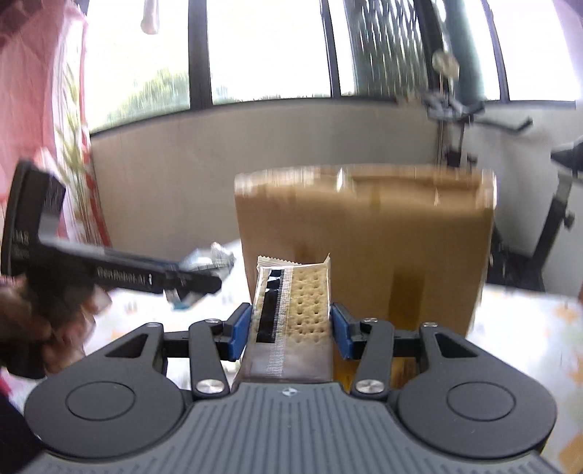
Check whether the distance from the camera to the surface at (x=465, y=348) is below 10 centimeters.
yes

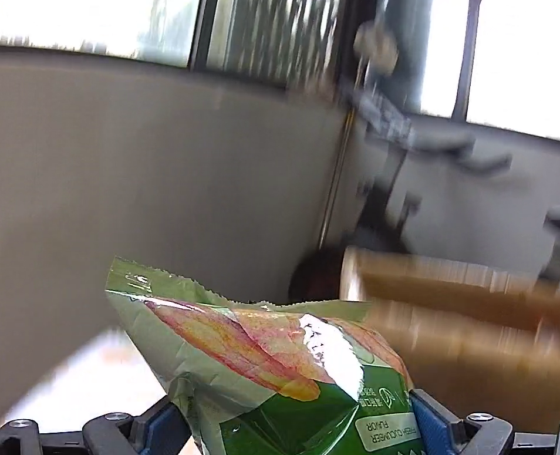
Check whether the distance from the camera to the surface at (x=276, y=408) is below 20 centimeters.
yes

